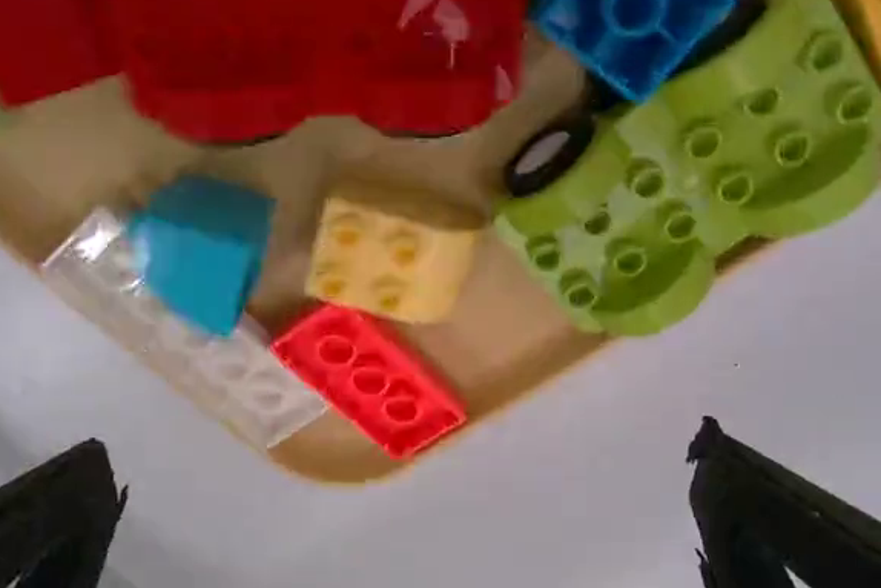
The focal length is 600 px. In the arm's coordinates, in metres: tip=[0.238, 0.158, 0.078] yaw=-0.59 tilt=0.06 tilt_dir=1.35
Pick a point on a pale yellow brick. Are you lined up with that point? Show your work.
Pale yellow brick: pixel (389, 260)
Going straight down, the gripper lands at: (411, 257)
Offset right in the picture ≈ -0.007 m
Offset up in the picture ≈ -0.001 m
Picture right, in the arm's axes = (cos(yaw), sin(yaw)) = (cos(-0.59), sin(-0.59)) = (0.831, -0.556)
Picture up, in the arm's axes = (-sin(yaw), cos(yaw)) = (0.556, 0.831)
Move = offset right × picture right + offset up × picture up = -0.007 × (0.831, -0.556) + (-0.001) × (0.556, 0.831) = (-0.006, 0.003) m
Goal = tip + move = (0.238, 0.158) + (-0.006, 0.003) = (0.232, 0.161) m
Length of the move = √((-0.006)² + 0.003²) = 0.007 m
Lined up (within 0.02 m)? 0.007 < 0.02, so yes
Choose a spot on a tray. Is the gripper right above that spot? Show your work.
Tray: pixel (505, 338)
Going straight down, the gripper lands at: (411, 257)
Offset right in the picture ≈ 0.032 m
Offset up in the picture ≈ -0.041 m
Picture right, in the arm's axes = (cos(yaw), sin(yaw)) = (cos(-0.59), sin(-0.59)) = (0.831, -0.556)
Picture up, in the arm's axes = (-sin(yaw), cos(yaw)) = (0.556, 0.831)
Move = offset right × picture right + offset up × picture up = 0.032 × (0.831, -0.556) + (-0.041) × (0.556, 0.831) = (0.004, -0.052) m
Goal = tip + move = (0.238, 0.158) + (0.004, -0.052) = (0.242, 0.106) m
Length of the move = √(0.004² + (-0.052)²) = 0.052 m
Lined up (within 0.02 m)? 0.052 ≥ 0.02, so no
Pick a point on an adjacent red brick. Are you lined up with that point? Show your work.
Adjacent red brick: pixel (367, 379)
Going straight down, the gripper lands at: (411, 257)
Offset right in the picture ≈ -0.015 m
Offset up in the picture ≈ -0.050 m
Picture right, in the arm's axes = (cos(yaw), sin(yaw)) = (cos(-0.59), sin(-0.59)) = (0.831, -0.556)
Picture up, in the arm's axes = (-sin(yaw), cos(yaw)) = (0.556, 0.831)
Move = offset right × picture right + offset up × picture up = -0.015 × (0.831, -0.556) + (-0.050) × (0.556, 0.831) = (-0.040, -0.033) m
Goal = tip + move = (0.238, 0.158) + (-0.040, -0.033) = (0.198, 0.125) m
Length of the move = √((-0.040)² + (-0.033)²) = 0.052 m
Lined up (within 0.02 m)? 0.052 ≥ 0.02, so no
